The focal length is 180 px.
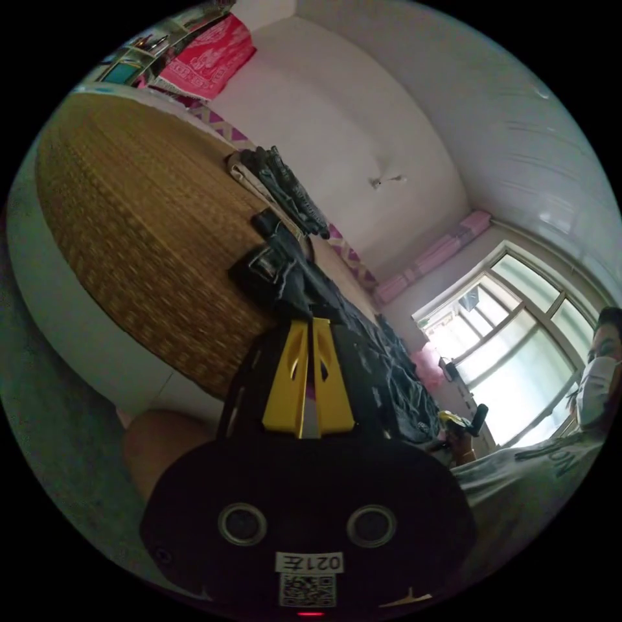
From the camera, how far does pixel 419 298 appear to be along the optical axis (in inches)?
103.54

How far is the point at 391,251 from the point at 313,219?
8.314 ft

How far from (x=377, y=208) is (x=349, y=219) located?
1.565ft

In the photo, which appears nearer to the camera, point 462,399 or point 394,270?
point 462,399

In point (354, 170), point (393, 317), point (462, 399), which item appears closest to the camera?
point (462, 399)

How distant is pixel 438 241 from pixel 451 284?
33.40 inches

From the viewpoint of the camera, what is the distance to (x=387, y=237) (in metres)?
2.736

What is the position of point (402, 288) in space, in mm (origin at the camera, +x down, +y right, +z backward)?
(-491, 1488, -2887)

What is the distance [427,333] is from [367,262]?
151.9cm

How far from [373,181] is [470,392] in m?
3.059

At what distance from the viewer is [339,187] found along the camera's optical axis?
2222 mm

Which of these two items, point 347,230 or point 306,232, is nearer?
point 306,232

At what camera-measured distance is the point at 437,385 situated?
155.6cm

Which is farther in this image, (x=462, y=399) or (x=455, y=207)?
(x=455, y=207)

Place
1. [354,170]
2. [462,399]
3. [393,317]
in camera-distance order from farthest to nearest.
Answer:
[393,317] → [354,170] → [462,399]

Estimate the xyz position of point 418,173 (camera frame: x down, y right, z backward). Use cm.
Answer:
(-223.1, 161.3, -203.8)

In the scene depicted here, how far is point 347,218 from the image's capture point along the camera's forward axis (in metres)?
2.521

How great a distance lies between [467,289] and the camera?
2275 millimetres

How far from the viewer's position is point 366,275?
313.3cm

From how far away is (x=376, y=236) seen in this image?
2.726 meters

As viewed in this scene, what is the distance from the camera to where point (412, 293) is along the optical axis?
275.7 centimetres

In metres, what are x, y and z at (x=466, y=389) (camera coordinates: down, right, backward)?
(0.823, 1.747, -1.588)

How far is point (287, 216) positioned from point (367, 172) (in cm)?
225.8
